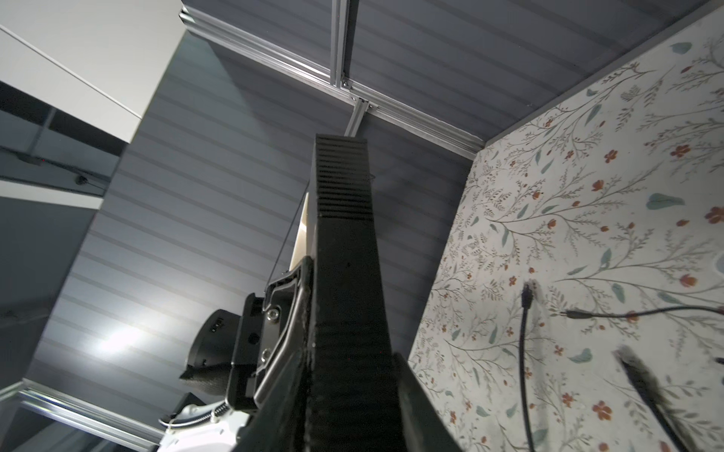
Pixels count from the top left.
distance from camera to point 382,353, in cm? 7.6
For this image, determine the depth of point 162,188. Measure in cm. 70.2
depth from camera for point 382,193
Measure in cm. 76.3
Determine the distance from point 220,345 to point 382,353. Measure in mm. 192
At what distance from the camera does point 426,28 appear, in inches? 19.6
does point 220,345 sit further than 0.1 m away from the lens Yes.
